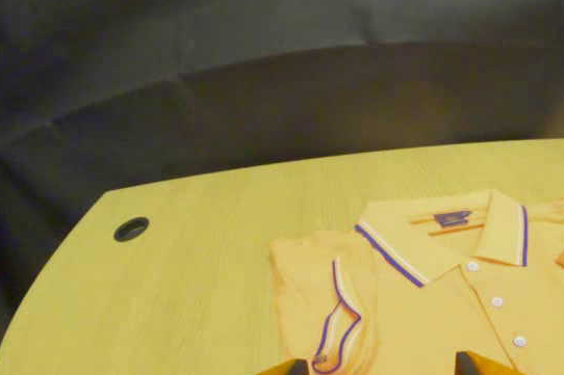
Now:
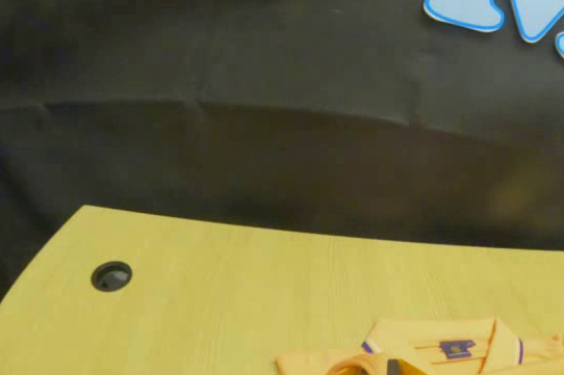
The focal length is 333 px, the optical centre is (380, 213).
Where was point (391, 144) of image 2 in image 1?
[359, 67]
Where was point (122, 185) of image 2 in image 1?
[136, 168]
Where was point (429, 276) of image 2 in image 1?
[423, 171]
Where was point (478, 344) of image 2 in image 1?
[475, 213]
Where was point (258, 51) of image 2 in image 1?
[220, 21]
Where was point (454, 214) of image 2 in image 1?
[442, 121]
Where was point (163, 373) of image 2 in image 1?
[170, 287]
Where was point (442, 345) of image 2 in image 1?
[437, 217]
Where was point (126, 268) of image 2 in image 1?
[143, 221]
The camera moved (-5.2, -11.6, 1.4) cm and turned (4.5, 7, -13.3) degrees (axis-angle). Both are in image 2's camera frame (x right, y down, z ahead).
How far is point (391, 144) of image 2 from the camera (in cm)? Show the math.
In image 1: (359, 67)
Lens distortion: too large to triangulate
Depth by eye ≈ 48.0 cm
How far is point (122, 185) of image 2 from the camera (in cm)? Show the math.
In image 1: (136, 168)
Lens distortion: too large to triangulate
Depth by eye ≈ 44.1 cm
